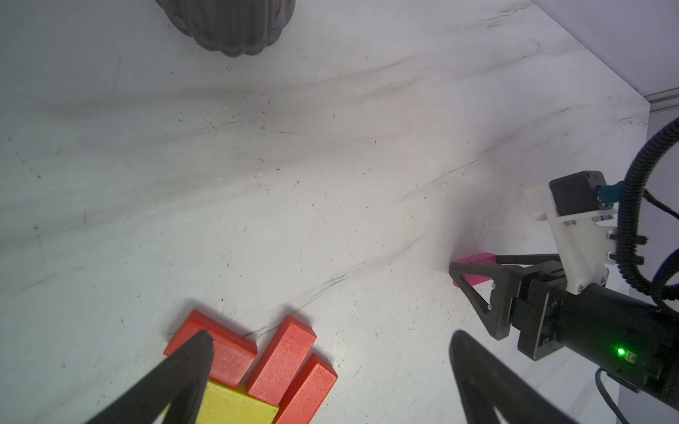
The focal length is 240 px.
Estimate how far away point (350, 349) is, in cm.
24.0
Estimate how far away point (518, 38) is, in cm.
33.1
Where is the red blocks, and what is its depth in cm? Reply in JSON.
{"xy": [283, 356], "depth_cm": 19.9}
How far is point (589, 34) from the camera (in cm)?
40.5
